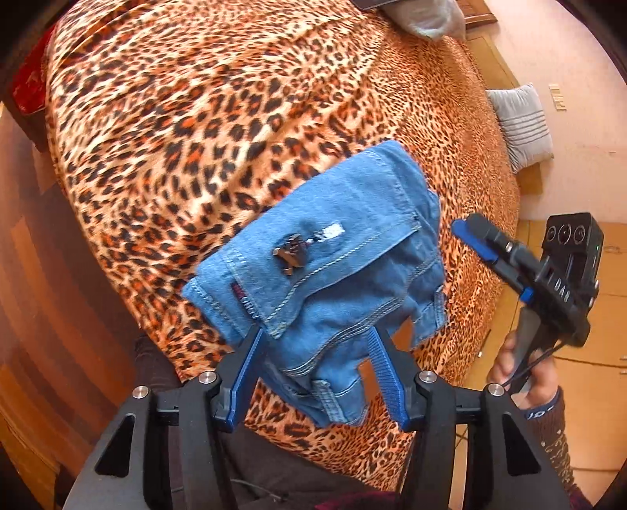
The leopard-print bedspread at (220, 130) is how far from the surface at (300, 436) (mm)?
about 262 mm

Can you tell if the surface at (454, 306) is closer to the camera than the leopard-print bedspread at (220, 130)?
no

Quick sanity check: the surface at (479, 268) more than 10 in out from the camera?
yes

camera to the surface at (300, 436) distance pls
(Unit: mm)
about 189 mm

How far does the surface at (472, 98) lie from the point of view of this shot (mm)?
about 470 mm

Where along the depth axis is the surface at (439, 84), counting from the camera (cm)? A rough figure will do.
about 32 cm

